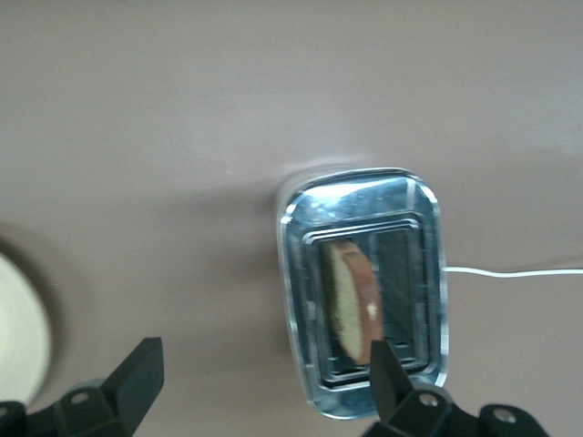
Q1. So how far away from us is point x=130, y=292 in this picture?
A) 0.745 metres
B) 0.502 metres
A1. B

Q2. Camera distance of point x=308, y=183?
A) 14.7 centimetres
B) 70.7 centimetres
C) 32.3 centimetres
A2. C

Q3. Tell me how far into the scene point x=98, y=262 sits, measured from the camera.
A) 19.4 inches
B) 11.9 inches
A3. A

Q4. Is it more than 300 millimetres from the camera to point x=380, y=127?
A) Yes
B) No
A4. A

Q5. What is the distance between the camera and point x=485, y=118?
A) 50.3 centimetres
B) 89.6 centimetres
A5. A

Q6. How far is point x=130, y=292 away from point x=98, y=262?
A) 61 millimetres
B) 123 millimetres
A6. A

